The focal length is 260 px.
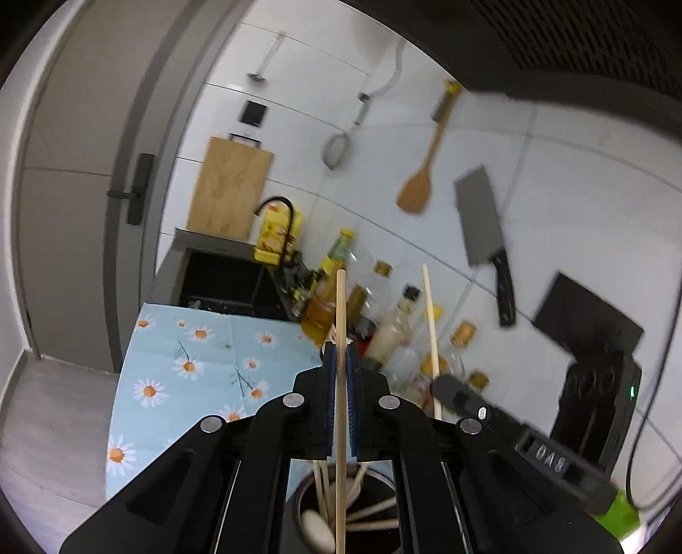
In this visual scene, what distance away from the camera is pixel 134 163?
66.7 centimetres

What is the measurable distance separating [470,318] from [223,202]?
886 millimetres

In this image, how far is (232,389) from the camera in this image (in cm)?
40.4

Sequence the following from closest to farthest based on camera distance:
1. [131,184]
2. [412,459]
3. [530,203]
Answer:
[412,459]
[530,203]
[131,184]

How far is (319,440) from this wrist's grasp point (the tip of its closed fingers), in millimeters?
66

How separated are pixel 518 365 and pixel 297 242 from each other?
89.7cm

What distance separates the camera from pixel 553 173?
0.29m

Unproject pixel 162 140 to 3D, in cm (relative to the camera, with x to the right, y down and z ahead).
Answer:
(-65.7, -52.7, 68.1)

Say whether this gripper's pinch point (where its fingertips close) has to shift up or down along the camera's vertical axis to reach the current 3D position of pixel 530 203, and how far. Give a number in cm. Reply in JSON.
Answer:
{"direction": "up", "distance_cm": 16.9}

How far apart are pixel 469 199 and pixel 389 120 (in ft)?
1.47

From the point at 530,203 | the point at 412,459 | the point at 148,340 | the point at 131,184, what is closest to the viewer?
the point at 412,459

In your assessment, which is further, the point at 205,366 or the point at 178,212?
the point at 178,212

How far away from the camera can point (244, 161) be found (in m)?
0.84

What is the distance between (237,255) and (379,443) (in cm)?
99.2

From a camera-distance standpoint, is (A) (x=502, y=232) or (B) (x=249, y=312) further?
(B) (x=249, y=312)

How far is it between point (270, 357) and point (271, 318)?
0.863 feet

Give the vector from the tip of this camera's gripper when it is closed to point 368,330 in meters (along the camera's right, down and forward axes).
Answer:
(0.052, 0.058, 0.406)

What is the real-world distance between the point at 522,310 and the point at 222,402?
1.624 feet

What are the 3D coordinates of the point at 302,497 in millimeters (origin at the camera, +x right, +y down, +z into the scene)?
(-31, 161, 151)

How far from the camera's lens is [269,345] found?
1.836ft

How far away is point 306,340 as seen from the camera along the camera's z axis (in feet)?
2.09

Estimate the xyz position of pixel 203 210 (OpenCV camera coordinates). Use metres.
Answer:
(-0.520, -0.279, 0.852)

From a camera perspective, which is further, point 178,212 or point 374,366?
point 178,212

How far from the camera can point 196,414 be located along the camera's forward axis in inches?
12.60

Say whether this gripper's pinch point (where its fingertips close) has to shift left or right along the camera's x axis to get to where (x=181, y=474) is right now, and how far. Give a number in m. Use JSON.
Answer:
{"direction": "left", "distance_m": 0.042}

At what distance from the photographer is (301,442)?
6.5cm

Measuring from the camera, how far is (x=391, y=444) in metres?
0.07
